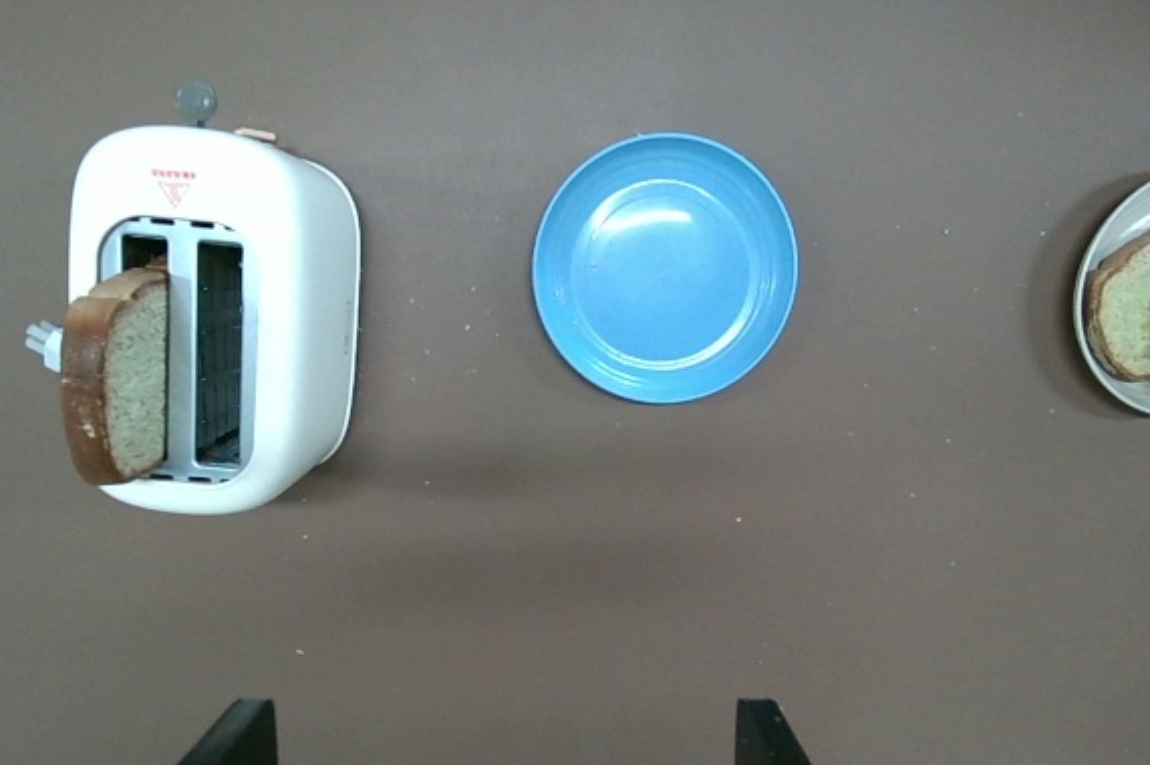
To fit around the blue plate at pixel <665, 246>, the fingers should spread 196 mm.
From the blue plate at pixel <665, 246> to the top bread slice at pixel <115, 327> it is 379 mm.
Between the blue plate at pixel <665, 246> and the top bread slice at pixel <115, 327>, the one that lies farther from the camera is the blue plate.
